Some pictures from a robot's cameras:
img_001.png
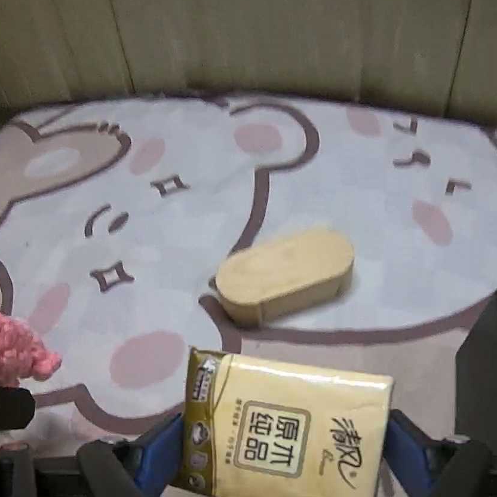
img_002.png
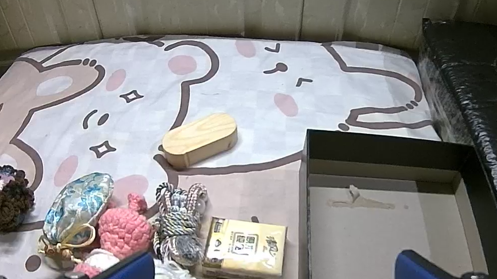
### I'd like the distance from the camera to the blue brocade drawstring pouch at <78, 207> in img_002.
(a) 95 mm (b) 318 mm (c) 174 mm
b

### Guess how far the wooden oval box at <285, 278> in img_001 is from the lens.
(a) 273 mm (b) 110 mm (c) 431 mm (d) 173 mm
a

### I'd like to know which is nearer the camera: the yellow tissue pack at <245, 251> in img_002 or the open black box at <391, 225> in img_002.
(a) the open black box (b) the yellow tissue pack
b

